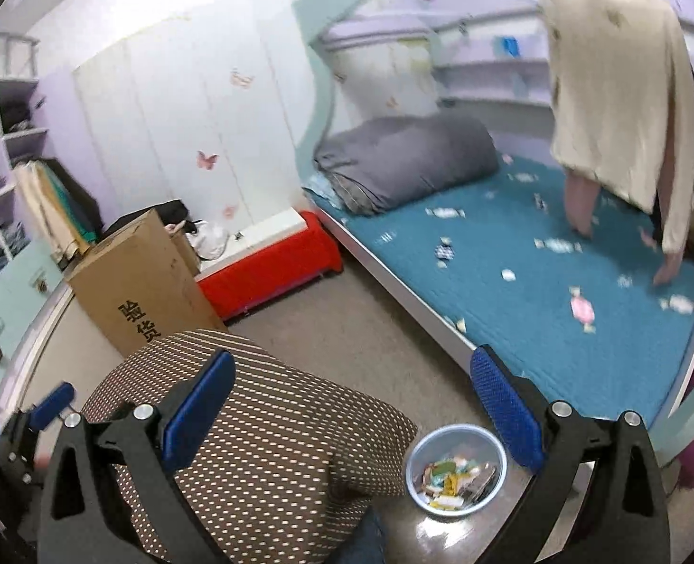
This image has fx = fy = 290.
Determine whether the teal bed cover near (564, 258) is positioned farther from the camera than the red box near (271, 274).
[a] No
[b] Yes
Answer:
a
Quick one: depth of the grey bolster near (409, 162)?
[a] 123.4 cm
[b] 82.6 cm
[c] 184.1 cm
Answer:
a
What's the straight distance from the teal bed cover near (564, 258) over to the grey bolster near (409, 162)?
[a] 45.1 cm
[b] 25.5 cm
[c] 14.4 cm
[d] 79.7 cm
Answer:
d
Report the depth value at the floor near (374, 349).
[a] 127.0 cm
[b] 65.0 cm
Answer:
a
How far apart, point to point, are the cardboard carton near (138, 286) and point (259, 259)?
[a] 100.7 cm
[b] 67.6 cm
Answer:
b
